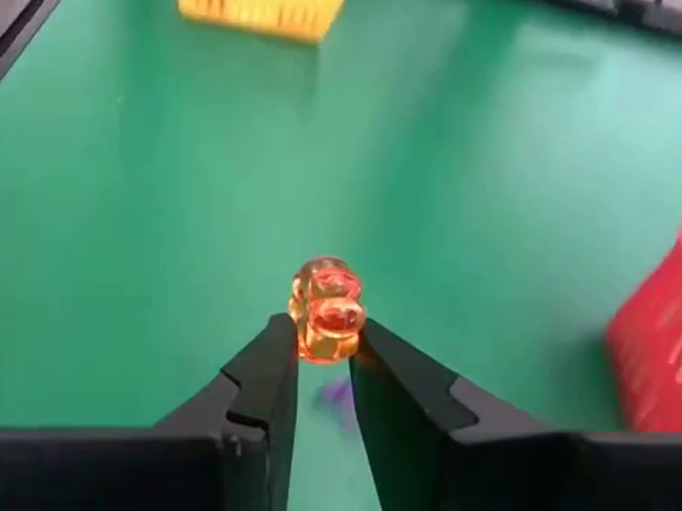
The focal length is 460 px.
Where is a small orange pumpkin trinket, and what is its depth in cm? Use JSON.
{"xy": [326, 308], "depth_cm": 9.8}
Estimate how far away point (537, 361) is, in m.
0.183
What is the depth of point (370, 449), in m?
0.085
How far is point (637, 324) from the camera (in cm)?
18.0
